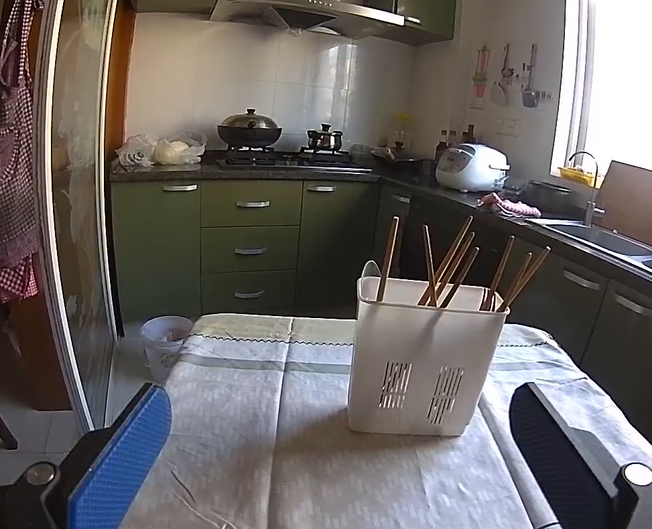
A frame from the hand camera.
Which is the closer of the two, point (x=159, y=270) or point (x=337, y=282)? point (x=159, y=270)
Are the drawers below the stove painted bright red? No, the drawers below the stove are green.
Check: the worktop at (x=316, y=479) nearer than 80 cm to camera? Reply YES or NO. YES
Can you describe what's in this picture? A white container of chopsticks stands on a cloth-covered table between two blue and black gripper fingers, in a kitchen with green cabinets, a stove and a sink.
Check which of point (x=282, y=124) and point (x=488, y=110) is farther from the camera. point (x=282, y=124)
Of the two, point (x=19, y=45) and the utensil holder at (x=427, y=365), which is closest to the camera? utensil holder at (x=427, y=365)
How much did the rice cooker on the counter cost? The photo can't show that.
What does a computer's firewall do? Blocks unwanted network traffic
